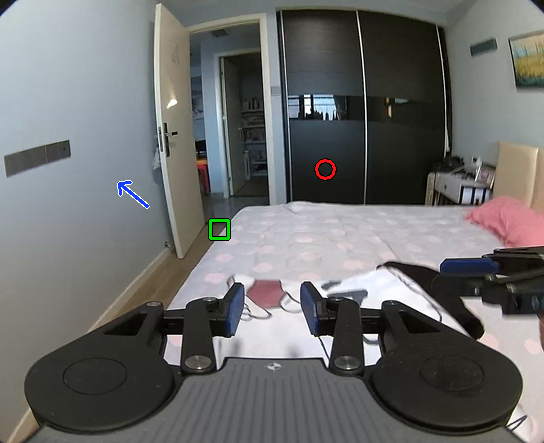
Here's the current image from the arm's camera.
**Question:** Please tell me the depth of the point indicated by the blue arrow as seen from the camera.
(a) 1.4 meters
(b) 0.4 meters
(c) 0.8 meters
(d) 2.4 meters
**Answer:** (a)

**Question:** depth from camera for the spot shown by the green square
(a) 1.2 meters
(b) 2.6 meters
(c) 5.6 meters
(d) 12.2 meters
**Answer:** (b)

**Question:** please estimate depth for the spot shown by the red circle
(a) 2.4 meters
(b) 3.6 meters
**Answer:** (a)

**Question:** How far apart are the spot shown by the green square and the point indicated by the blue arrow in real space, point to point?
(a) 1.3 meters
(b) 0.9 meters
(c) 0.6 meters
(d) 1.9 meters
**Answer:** (a)

